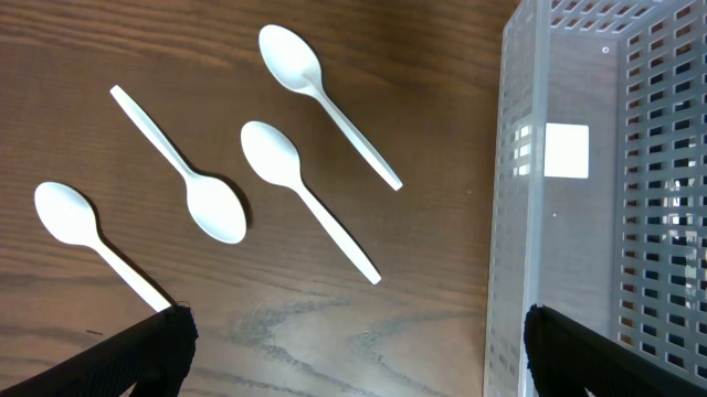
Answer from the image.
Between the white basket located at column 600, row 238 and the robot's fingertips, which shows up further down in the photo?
the robot's fingertips
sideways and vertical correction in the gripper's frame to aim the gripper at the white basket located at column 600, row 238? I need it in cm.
right 20.5 centimetres / down 8.9 centimetres
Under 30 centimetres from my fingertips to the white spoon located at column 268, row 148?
yes
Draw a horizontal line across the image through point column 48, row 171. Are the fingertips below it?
yes
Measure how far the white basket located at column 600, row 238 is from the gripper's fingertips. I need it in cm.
about 28.9 centimetres
